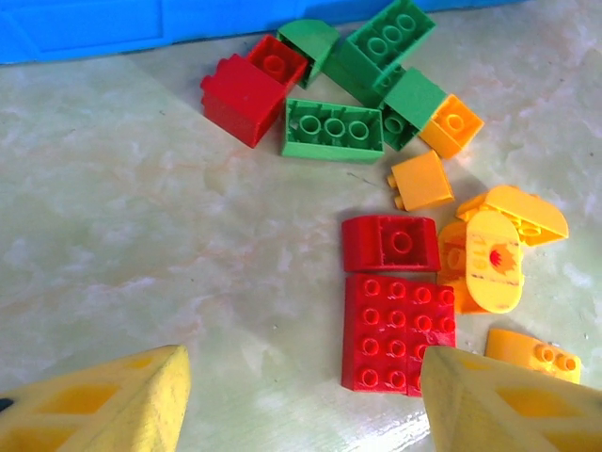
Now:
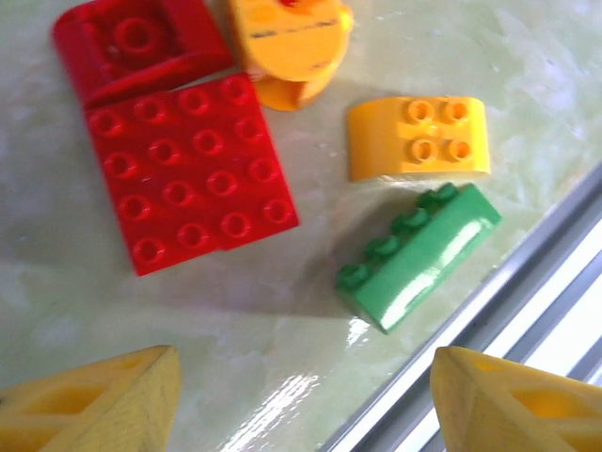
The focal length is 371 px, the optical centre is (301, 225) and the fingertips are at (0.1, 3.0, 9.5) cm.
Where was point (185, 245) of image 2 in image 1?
[391, 384]
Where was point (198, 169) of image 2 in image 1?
[413, 338]
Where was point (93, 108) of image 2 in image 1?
[365, 274]
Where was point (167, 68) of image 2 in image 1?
[413, 269]
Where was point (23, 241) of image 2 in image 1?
[273, 329]
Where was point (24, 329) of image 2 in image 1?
[252, 389]
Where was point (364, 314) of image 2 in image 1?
out of view
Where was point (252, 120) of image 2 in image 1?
[451, 320]
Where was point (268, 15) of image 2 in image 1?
[482, 266]
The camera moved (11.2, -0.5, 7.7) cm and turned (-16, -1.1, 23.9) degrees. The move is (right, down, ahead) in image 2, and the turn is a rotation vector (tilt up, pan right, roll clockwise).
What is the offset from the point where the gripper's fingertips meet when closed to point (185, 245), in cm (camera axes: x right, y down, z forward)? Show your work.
Same point in image 1: (391, 384)
Lens distortion: small
Corrected for the turn = (391, 384) rotated by (16, 1.1, -23.9) degrees = (426, 228)
Disparity in x = 426 - 185 = 241 px
Pixels from centre = 426 - 301 = 125 px
Depth = (focal length * move right - pixels from centre * move ahead) / disparity = (371 * 11.2 - 125 * 7.7) / 241 = (4155.2 - 962.5) / 241 = 3192.7 / 241 = 13.2 cm
Right of the camera = (x - centre x) * depth / focal length = (185 - 301) * 13.2 / 371 = -4.1 cm
Down from the camera = (y - centre y) * depth / focal length = (245 - 225) * 13.2 / 371 = 0.7 cm
From the fingertips = (right, down, depth) - fingertips = (-4.1, 0.7, 13.2) - (0.1, 3.0, 9.5) = (-4.2, -2.3, 3.7) cm
Between the fingers? no
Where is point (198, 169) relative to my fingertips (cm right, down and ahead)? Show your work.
Same point in image 1: (413, 338)
Lens distortion: small
Corrected for the turn = (413, 338) rotated by (16, 1.1, -23.9) degrees = (432, 180)
Disparity in x = 432 - 198 = 234 px
Pixels from centre = 432 - 301 = 131 px
Depth = (focal length * move right - pixels from centre * move ahead) / disparity = (371 * 11.2 - 131 * 7.7) / 234 = (4155.2 - 1008.7) / 234 = 3146.5 / 234 = 13.4 cm
Right of the camera = (x - centre x) * depth / focal length = (198 - 301) * 13.4 / 371 = -3.7 cm
Down from the camera = (y - centre y) * depth / focal length = (169 - 225) * 13.4 / 371 = -2.0 cm
From the fingertips = (right, down, depth) - fingertips = (-3.7, -2.0, 13.4) - (0.1, 3.0, 9.5) = (-3.8, -5.0, 3.9) cm
Between the fingers? no
